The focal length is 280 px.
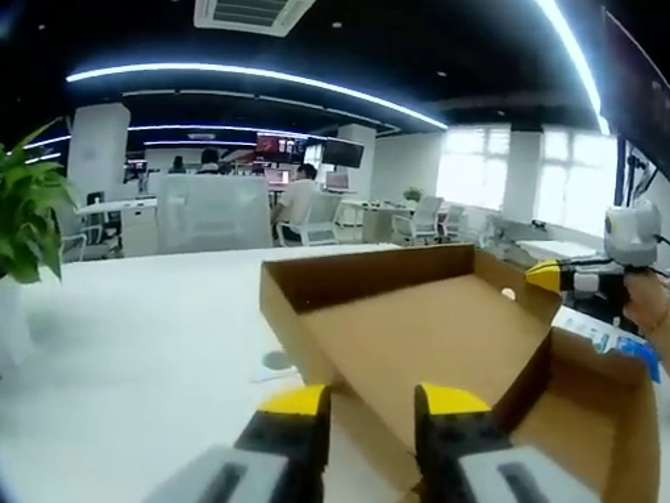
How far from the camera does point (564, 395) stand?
0.685ft

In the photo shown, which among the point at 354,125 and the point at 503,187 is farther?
the point at 354,125

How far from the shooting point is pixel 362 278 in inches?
10.00

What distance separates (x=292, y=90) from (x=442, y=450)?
476.4 cm

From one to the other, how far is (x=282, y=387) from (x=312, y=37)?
3181 mm

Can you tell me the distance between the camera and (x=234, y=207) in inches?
39.48

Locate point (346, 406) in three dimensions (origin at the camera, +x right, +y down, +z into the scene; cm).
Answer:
(0.4, 7.5, 12.0)

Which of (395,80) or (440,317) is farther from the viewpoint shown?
(395,80)

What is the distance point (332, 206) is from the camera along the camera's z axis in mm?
2783

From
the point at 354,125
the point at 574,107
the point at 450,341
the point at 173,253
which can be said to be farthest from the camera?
the point at 354,125

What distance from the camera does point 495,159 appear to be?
4094 mm

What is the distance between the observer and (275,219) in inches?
112.90

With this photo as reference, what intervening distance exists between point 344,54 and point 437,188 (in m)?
3.295

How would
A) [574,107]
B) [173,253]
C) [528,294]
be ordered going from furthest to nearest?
[574,107]
[173,253]
[528,294]

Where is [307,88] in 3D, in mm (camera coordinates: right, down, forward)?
(-505, -2582, 3854)

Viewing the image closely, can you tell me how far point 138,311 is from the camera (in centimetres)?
38.8

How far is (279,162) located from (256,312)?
2.961m

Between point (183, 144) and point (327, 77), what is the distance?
10.928ft

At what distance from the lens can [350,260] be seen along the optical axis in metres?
0.242

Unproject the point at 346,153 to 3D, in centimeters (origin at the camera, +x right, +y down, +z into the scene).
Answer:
(13.8, -131.8, 355.9)

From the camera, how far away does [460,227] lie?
150.91 inches

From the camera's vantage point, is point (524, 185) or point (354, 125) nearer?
point (524, 185)

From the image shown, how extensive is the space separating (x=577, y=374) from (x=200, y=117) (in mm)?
5982
